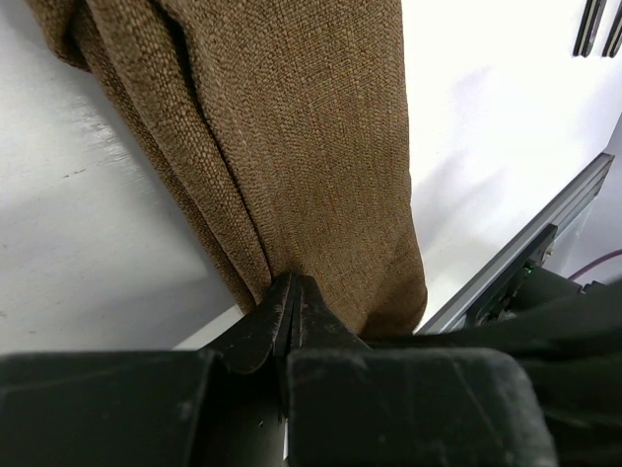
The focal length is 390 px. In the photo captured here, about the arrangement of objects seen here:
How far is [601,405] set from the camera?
4.45 inches

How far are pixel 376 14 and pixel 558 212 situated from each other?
0.451m

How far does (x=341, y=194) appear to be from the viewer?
0.148 metres

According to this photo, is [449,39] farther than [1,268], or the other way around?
[449,39]

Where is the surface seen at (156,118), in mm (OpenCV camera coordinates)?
(-36, -27, 90)

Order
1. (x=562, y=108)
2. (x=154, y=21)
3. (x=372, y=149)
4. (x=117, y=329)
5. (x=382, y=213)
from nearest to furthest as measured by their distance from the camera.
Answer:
(x=154, y=21) → (x=117, y=329) → (x=372, y=149) → (x=382, y=213) → (x=562, y=108)

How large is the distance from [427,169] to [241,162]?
0.128 meters

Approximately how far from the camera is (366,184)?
0.154 metres

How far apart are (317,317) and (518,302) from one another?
40.0 centimetres

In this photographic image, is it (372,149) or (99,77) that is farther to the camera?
(372,149)

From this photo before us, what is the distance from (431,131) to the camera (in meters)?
0.193

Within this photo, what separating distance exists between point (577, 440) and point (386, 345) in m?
0.075

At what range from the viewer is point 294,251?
14.2 centimetres

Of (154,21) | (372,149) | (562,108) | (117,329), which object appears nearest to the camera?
(154,21)

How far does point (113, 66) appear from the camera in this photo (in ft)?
0.271

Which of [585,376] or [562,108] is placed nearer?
[585,376]

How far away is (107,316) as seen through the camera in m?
0.112

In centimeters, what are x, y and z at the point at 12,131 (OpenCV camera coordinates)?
(-6.1, -2.1, 7.9)

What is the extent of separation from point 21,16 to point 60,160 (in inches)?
1.11

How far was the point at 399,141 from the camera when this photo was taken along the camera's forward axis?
154 mm

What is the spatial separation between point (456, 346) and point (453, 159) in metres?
0.114

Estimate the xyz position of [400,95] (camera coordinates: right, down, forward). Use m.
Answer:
(0.033, -0.051, 0.143)

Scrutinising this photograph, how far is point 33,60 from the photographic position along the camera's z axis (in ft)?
0.251
